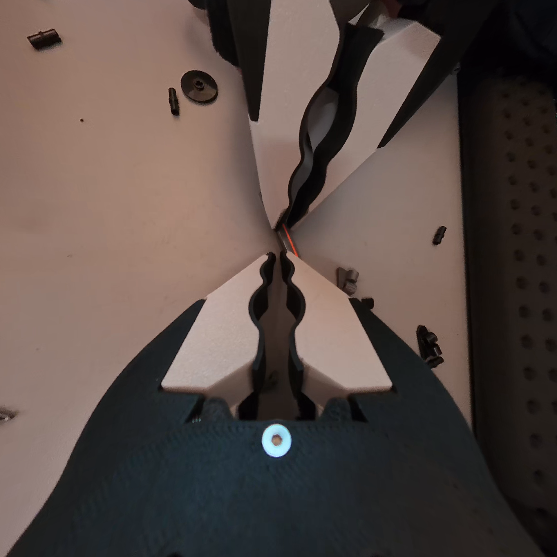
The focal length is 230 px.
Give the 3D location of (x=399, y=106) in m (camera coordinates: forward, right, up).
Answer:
(0.100, 0.052, 0.074)

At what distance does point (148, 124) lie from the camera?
15.0 cm

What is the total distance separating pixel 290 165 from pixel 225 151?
7.3 cm

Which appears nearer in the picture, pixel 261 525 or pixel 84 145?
pixel 261 525

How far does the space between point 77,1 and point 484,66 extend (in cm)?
32.5

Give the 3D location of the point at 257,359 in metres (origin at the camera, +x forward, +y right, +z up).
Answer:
(0.071, -0.006, -0.025)

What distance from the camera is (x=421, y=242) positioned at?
0.187 metres

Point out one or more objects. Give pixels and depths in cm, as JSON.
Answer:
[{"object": "black disc", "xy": [199, 87], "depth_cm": 15.9}, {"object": "dark perforated mat", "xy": [512, 271], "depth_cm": 17.8}]

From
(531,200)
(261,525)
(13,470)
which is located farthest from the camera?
(531,200)

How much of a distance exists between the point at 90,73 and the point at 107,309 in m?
0.149

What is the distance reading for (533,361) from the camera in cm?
16.8

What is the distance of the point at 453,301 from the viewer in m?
0.185

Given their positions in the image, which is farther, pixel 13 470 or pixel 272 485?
pixel 13 470

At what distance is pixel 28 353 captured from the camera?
11.8 cm

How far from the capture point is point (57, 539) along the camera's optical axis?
0.124 feet

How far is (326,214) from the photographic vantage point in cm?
17.1

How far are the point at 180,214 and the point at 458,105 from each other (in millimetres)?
275

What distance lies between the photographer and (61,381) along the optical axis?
119mm
